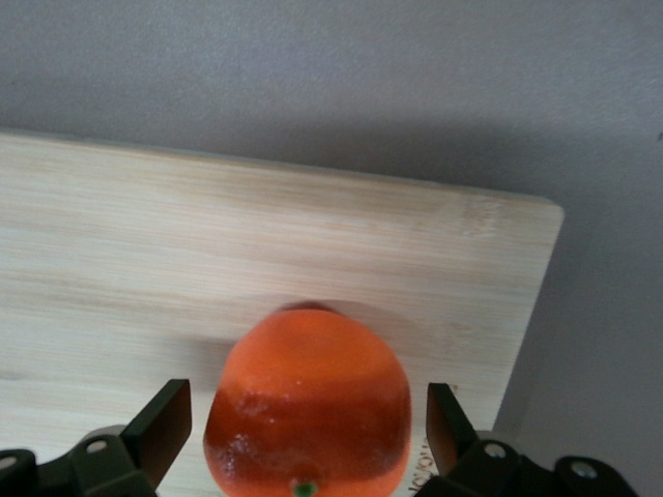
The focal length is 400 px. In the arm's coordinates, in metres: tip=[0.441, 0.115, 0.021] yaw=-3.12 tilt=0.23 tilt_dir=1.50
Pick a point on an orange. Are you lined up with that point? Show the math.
Orange: pixel (312, 418)
Where the gripper would land: (314, 365)
Gap right in the picture ≈ 0.005 m
Gap up in the picture ≈ 0.025 m (measured in the arm's xy plane; from this camera angle, the point appears below the landing spot)
Picture right, in the arm's axes = (cos(yaw), sin(yaw)) = (cos(-3.12), sin(-3.12)) = (-1.000, -0.022)
Picture up, in the arm's axes = (-sin(yaw), cos(yaw)) = (0.022, -1.000)
Move = gap right · picture right + gap up · picture up = 0.005 · (-1.000, -0.022) + 0.025 · (0.022, -1.000) = (-0.004, -0.025) m
Goal = tip + move = (0.441, 0.115) + (-0.004, -0.025) = (0.437, 0.090) m
Length of the move = √((-0.004)² + (-0.025)²) = 0.025 m
Lined up (within 0.02 m)? 0.025 ≥ 0.02, so no
